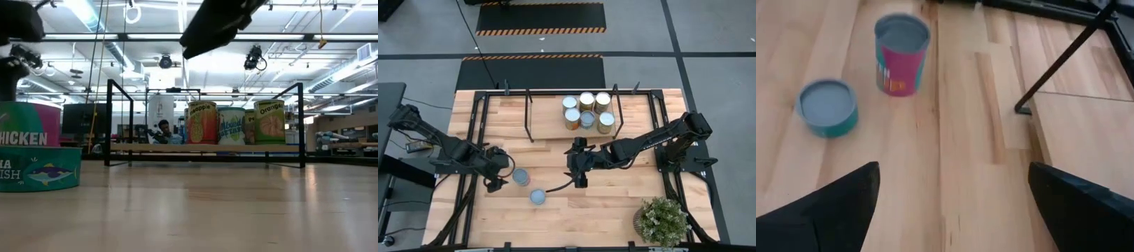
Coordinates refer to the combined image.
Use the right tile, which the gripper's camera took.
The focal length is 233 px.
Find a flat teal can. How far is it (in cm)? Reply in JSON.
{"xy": [829, 107], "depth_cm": 26.6}
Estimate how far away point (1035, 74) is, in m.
0.40
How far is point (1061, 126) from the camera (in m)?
0.30
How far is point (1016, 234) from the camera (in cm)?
27.1
